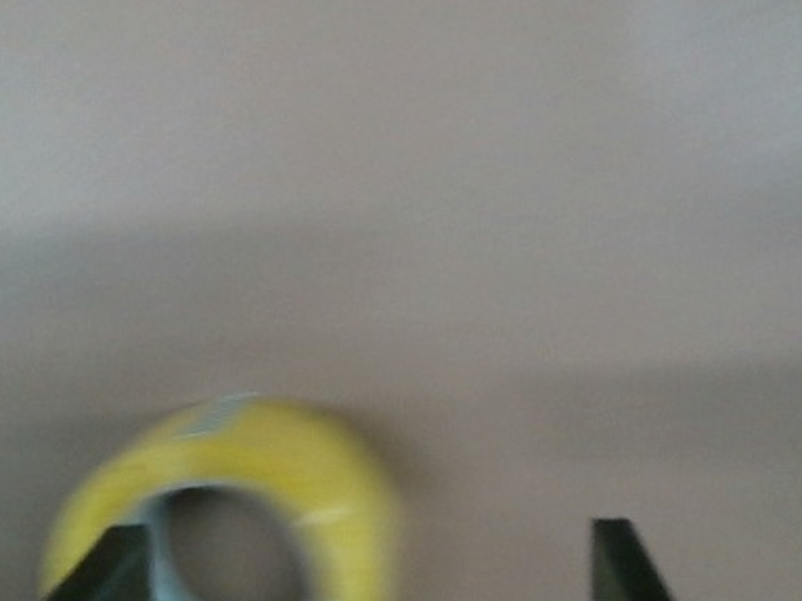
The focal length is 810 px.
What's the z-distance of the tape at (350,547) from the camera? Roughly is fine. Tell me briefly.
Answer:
Roughly 27 centimetres.
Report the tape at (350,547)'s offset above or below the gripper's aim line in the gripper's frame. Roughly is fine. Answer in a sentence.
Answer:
Move 5 centimetres down.
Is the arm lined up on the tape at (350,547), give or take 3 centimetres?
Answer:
No
